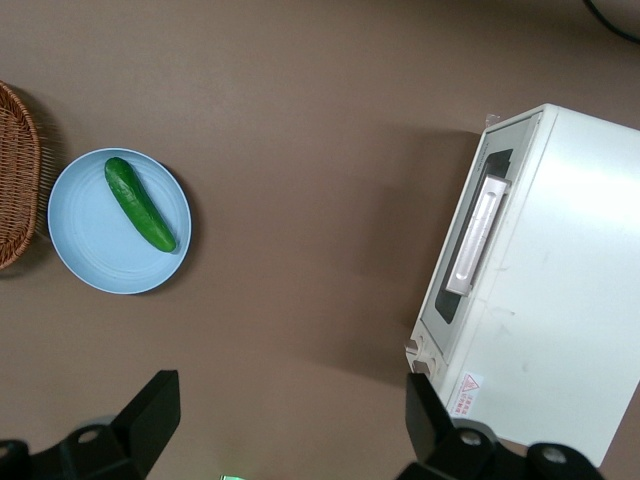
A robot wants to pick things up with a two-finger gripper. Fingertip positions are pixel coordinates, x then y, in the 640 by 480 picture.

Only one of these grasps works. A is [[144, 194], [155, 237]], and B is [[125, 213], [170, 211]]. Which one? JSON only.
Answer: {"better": "B", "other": "too_narrow"}

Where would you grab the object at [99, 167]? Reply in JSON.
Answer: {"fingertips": [[112, 199], [163, 192]]}

